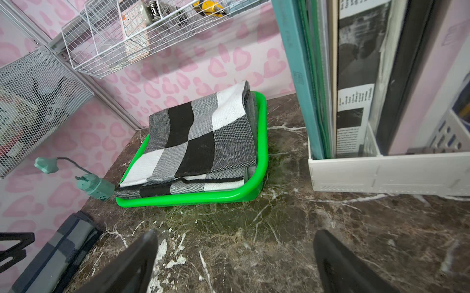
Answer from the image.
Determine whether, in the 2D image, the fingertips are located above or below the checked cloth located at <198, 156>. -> below
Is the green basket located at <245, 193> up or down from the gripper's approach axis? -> down
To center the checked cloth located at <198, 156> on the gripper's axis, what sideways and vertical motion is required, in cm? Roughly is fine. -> 7cm to the left and 7cm down
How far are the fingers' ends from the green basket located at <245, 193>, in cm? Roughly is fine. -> 16cm
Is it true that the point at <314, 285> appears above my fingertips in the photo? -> no
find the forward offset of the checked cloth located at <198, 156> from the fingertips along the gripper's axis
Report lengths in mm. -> 225mm
